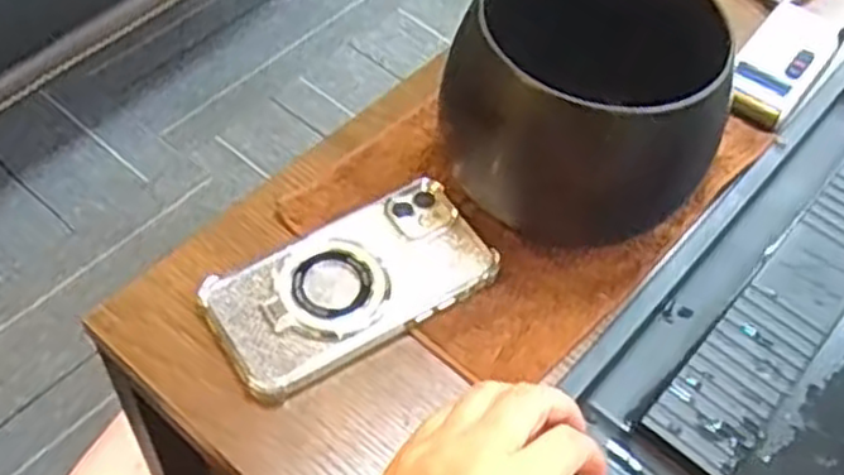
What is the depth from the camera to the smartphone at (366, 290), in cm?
47.3
